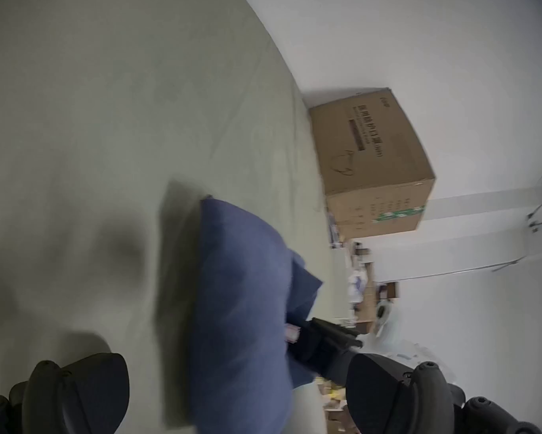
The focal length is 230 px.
Quick one: depth of the point at [143, 321]?
4.0 in.
Let me know the depth of the point at [336, 229].
42.7 in.
From where the camera sits, does the point at [420, 272] lie nearer than the point at [285, 196]? Yes or no?
No.
Estimate how far from the lens the point at [424, 255] is.
104.7 in.
Along the viewing direction, how far away is the point at [192, 125]?
7.0 in.
What depth does the camera see the point at [294, 102] at?
28.5 in.
How far does the point at [192, 125] sit from the point at [294, 102]?
25.5 in.
Judging from the image, how far is the point at [143, 321] from the point at [336, 229]?
41.7 in.
